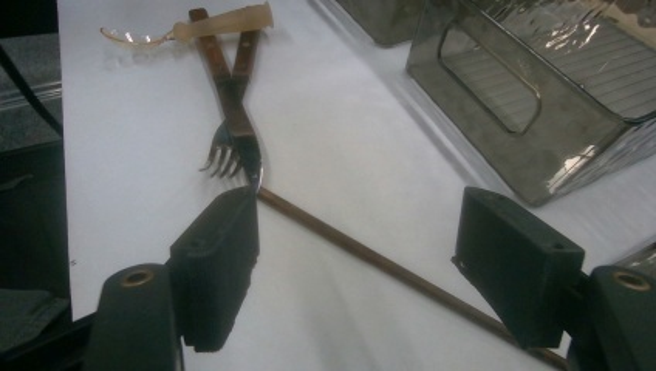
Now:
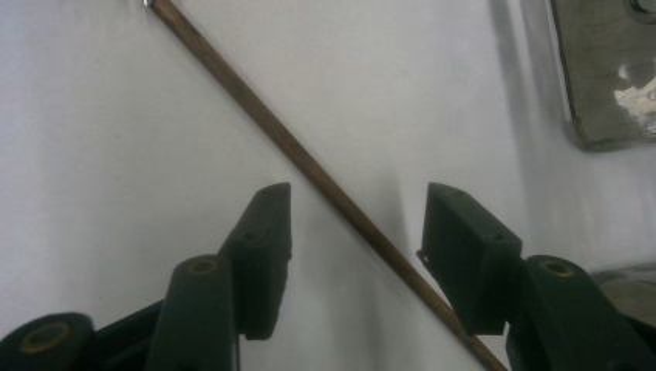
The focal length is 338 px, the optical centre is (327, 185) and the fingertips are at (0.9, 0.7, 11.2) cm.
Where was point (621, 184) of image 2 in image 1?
[565, 221]
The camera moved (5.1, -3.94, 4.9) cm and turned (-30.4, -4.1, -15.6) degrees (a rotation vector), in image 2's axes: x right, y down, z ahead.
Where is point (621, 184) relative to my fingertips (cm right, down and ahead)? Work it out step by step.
Same point in image 1: (565, 221)
Lens distortion: small
Corrected for the turn = (565, 221) rotated by (30.4, 4.1, 15.6) degrees = (618, 108)
Parallax in y = 108 - 184 = -76 px
Pixels from centre = 108 - 185 = -77 px
Depth = (focal length · move down - pixels from centre · move ahead) / parallax = (338 · (-3.94) - (-77) · 4.9) / (-76) = (-1331.72 - (-377.3)) / (-76) = -954.42 / (-76) = 12.6 cm
Right of the camera = (x - centre x) · depth / focal length = (621 - 327) · 12.6 / 338 = 11.0 cm
Down from the camera = (y - centre y) · depth / focal length = (184 - 185) · 12.6 / 338 = 0.0 cm
From the fingertips = (right, down, depth) - fingertips = (11.0, 0.0, 12.6) - (0.9, 0.7, 11.2) = (10.1, -0.7, 1.4) cm
Between the fingers? no
